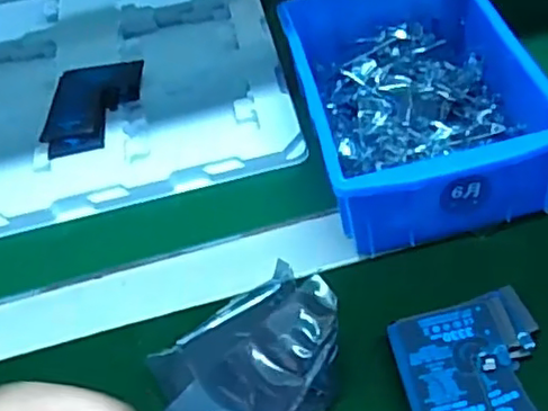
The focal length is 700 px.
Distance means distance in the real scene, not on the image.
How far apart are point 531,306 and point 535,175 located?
73 mm

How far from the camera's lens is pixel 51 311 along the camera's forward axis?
41.6cm

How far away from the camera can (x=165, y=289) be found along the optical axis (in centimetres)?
41.1

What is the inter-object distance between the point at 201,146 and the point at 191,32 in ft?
0.472

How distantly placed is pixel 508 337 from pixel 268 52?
0.300 metres

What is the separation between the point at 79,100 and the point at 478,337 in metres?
0.332

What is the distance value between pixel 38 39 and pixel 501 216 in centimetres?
42.1

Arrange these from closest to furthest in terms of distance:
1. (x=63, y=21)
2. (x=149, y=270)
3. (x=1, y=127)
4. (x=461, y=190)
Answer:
1. (x=461, y=190)
2. (x=149, y=270)
3. (x=1, y=127)
4. (x=63, y=21)

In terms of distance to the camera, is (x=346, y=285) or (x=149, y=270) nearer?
(x=346, y=285)

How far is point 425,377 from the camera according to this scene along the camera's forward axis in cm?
31.5

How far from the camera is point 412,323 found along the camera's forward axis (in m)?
0.338

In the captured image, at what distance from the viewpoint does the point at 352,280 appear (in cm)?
38.5

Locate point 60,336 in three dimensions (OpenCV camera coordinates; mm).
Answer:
(-116, 73, 403)

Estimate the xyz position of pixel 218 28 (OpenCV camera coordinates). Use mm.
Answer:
(-42, -141, 582)

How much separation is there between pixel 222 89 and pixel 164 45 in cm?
8.6

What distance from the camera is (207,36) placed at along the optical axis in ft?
1.884

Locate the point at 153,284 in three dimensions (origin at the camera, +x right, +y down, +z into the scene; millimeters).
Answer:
(-68, 46, 417)

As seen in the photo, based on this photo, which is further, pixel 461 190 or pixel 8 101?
pixel 8 101

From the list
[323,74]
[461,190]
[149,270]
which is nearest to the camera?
[461,190]

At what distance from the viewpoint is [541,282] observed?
1.176ft

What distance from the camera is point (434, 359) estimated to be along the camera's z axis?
32.1 cm

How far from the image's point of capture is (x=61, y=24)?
0.619 m

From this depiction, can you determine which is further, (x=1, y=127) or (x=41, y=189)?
(x=1, y=127)
